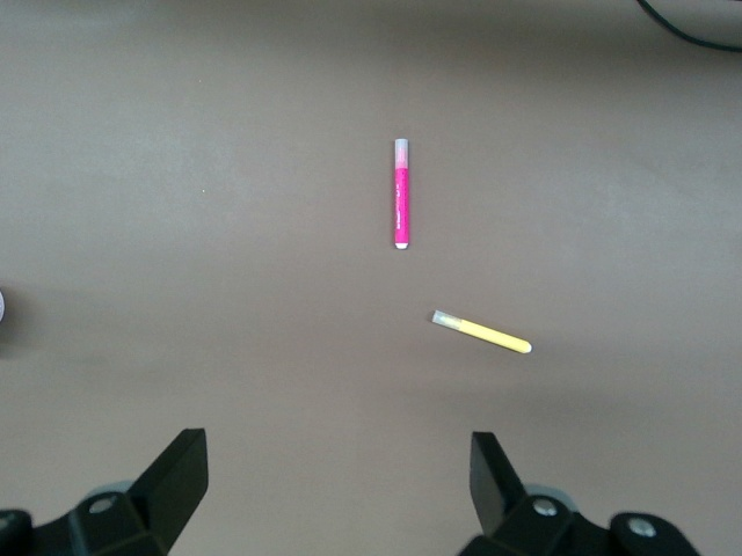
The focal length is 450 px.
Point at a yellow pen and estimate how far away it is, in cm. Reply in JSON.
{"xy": [482, 334], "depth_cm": 56.5}
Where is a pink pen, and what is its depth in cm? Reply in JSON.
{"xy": [400, 195], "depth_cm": 55.1}
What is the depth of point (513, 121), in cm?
55.1
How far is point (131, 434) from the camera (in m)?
0.58
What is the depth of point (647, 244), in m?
0.57
